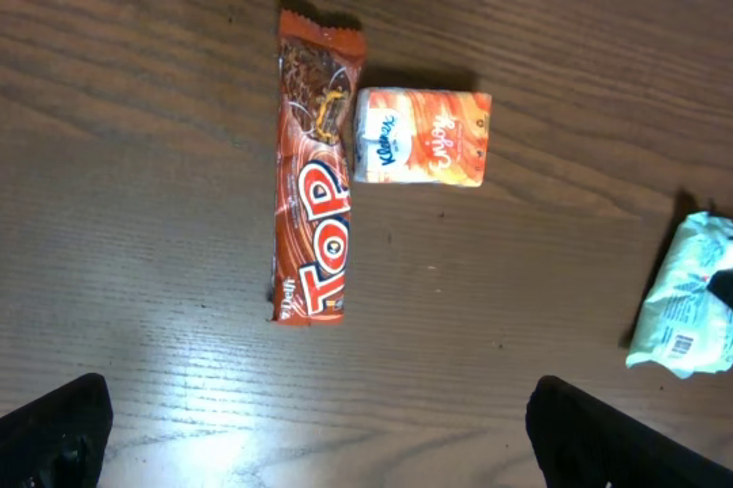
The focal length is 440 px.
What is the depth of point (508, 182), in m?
0.293
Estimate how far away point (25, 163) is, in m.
0.235
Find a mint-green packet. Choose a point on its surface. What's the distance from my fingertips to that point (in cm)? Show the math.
Where the fingertips would meet: at (313, 401), depth ≈ 9.5 cm
Mint-green packet: at (691, 331), depth ≈ 32.8 cm
Forward = object depth − fingertip depth = 32.8 − 9.5 = 23.3 cm
Right of the fingertips ≈ 28.2 cm
Down from the fingertips ≈ 3.1 cm
Distance = √(forward² + right² + down²) = √(23.3² + 28.2² + 3.1²) = 36.7 cm
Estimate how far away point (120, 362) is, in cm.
27.2
